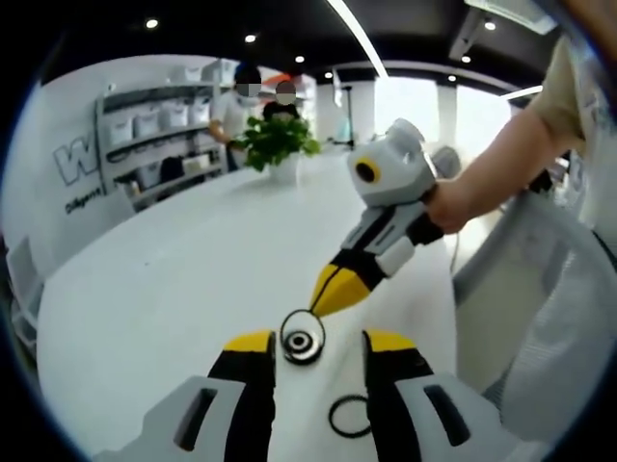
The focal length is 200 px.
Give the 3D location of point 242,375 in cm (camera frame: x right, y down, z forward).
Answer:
(-2.9, 5.6, 6.4)

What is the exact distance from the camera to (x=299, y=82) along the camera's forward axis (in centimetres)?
360.6

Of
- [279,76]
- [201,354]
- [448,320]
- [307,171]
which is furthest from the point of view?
[279,76]

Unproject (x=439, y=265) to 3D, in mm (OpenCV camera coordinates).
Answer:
(217, 50, 313)

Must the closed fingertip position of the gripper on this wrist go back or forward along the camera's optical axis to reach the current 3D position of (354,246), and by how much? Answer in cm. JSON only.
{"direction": "forward", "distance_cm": 7.8}

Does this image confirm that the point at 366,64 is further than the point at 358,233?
Yes

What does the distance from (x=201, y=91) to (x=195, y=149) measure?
819 millimetres

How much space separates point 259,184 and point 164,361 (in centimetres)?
79.8

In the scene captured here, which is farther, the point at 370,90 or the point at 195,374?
the point at 370,90

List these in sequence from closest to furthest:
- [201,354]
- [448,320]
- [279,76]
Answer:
[201,354]
[448,320]
[279,76]

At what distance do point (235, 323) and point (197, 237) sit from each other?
0.314 meters

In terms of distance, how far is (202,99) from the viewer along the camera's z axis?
2041 mm

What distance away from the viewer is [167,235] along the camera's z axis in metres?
0.480

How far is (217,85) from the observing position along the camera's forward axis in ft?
5.624

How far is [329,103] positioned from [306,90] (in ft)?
2.741

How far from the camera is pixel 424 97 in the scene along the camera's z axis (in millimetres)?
3691

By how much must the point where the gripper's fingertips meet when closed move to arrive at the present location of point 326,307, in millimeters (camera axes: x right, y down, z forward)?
(5, -1, 43)

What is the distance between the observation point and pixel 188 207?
682 mm

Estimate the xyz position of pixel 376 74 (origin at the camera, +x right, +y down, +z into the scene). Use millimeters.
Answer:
(1566, -4197, 3902)

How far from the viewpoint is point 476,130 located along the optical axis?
321.6 cm

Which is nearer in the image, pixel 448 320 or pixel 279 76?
pixel 448 320

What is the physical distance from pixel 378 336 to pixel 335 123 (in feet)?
17.477

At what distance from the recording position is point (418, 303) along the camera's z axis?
24.8 centimetres

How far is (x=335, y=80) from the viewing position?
1.554 m

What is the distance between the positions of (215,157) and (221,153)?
0.352 m

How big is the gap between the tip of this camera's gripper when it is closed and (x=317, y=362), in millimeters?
105

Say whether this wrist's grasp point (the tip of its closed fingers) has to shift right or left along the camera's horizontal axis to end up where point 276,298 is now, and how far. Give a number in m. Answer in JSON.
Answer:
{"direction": "left", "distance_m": 0.059}
